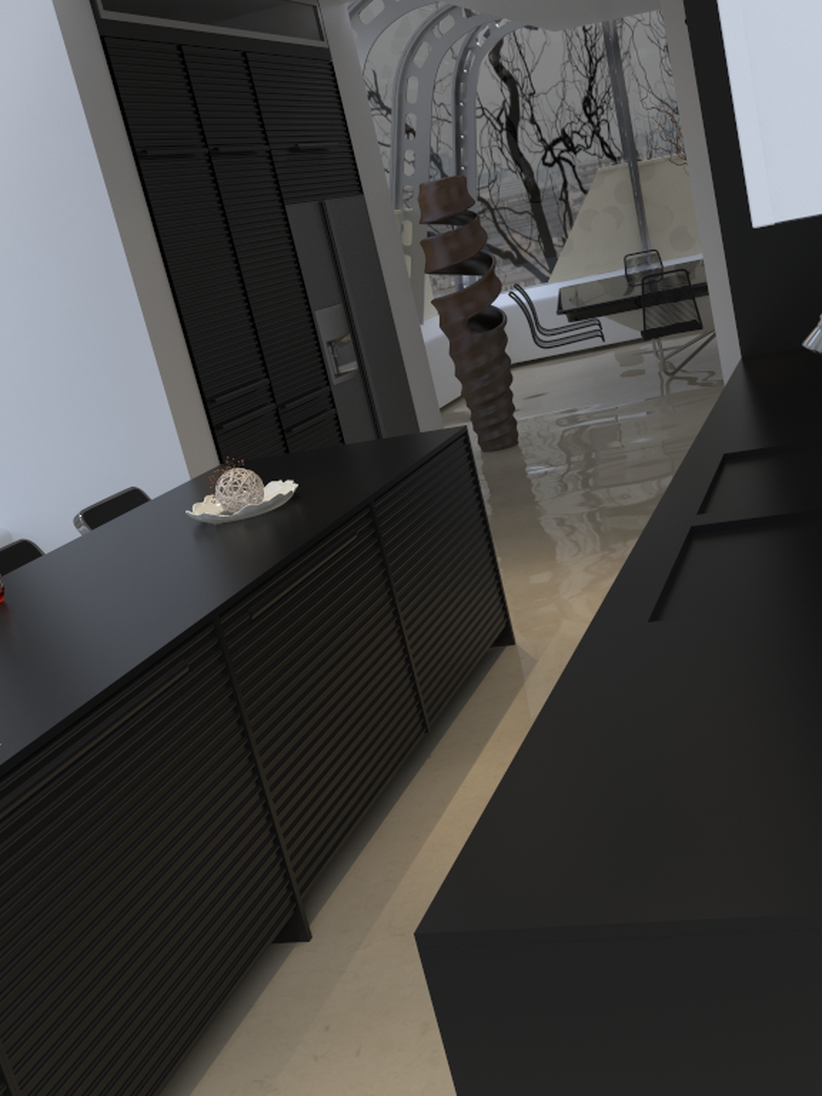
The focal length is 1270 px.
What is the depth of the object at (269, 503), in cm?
384.7
